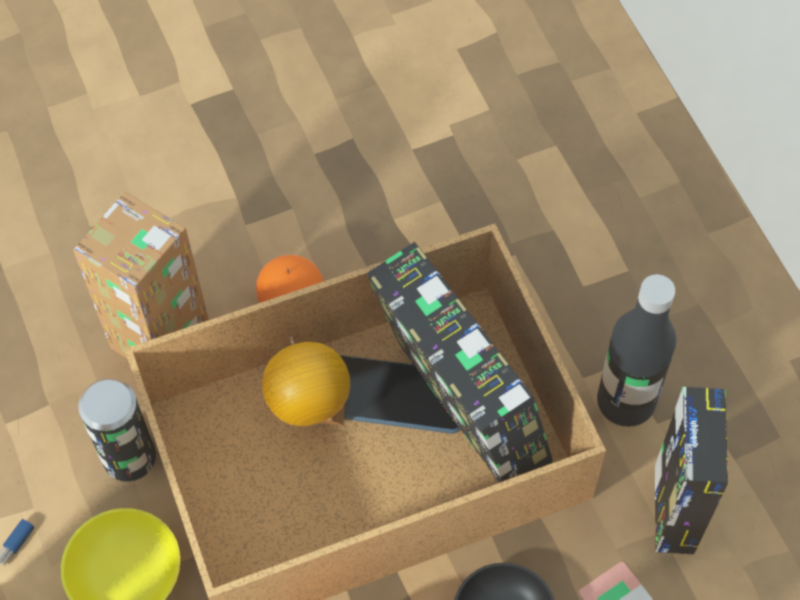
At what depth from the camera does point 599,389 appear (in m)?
1.549

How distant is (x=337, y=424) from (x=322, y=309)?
4.56 inches

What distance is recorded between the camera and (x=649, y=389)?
58.39 inches

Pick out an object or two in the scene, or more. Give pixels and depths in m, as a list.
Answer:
- plug [15,541]: 1.490 m
- bottle [639,356]: 1.429 m

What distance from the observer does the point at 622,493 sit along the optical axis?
4.997 ft

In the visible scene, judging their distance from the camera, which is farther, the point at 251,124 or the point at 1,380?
the point at 251,124

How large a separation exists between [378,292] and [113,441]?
11.14 inches

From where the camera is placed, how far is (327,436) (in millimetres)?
1551

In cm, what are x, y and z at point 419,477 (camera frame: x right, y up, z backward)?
(1.9, -17.5, -153.0)

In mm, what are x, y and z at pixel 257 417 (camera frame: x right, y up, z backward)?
(-143, -118, -1562)

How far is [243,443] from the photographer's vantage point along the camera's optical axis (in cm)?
154.8

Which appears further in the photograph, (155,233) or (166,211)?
(166,211)

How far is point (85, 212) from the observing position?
5.520ft

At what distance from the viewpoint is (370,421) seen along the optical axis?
5.095ft

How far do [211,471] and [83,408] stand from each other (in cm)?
16.7

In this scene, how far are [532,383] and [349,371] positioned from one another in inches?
7.33

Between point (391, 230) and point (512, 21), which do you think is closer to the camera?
point (391, 230)

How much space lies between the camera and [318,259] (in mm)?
1652
